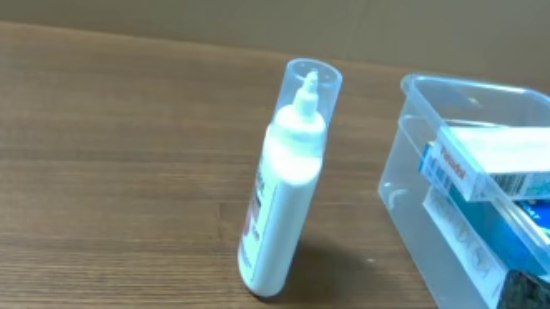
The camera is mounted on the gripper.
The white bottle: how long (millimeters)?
138 mm
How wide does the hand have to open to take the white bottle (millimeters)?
30 mm
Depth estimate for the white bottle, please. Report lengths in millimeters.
276 mm
